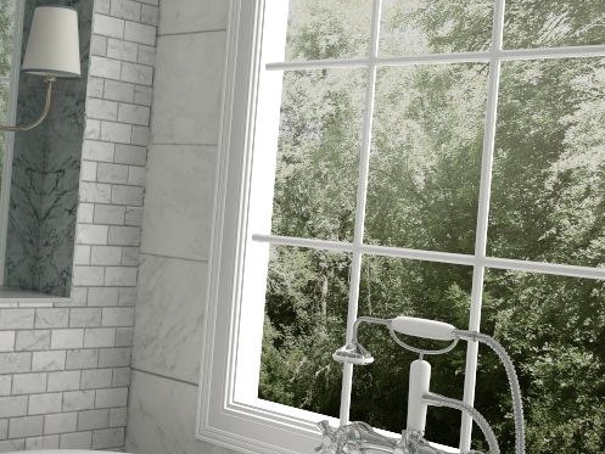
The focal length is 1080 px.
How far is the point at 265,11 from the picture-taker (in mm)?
3262

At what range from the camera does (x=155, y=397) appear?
11.4 ft

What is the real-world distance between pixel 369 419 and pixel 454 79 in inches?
114

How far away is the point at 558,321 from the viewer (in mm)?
8179

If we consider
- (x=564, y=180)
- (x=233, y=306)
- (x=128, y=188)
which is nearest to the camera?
(x=233, y=306)

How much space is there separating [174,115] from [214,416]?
0.97 metres

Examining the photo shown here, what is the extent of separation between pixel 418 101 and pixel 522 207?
1.30 m

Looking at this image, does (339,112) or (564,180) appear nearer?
(564,180)

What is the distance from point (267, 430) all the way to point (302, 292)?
656 cm

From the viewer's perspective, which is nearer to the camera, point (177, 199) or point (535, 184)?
point (177, 199)

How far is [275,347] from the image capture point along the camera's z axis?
32.5 feet

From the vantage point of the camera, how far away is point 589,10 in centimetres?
811

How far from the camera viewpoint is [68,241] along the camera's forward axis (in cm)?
337

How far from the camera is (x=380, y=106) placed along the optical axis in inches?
365

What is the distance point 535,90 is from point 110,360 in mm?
5610

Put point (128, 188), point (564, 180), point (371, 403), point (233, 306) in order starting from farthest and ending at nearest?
point (371, 403), point (564, 180), point (128, 188), point (233, 306)

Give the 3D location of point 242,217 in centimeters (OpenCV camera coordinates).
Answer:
(-18, -3, 327)

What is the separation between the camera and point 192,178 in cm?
342

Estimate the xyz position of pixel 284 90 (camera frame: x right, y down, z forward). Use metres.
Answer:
(-0.17, -1.26, 9.97)

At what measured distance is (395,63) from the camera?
9.77 ft

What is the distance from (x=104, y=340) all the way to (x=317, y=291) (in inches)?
244

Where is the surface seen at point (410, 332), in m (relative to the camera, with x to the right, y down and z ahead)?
(0.26, 0.26, 2.67)

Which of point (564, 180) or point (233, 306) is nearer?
point (233, 306)
